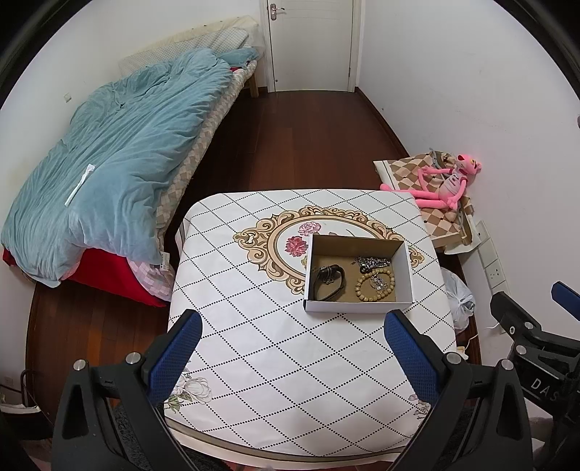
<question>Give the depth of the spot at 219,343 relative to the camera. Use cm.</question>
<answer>Around 35.8 cm.</answer>
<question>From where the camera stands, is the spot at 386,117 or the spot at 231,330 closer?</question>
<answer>I'd say the spot at 231,330.</answer>
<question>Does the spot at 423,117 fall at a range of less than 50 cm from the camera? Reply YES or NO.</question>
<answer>NO</answer>
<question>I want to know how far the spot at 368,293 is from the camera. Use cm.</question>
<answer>39.5 cm from the camera.</answer>
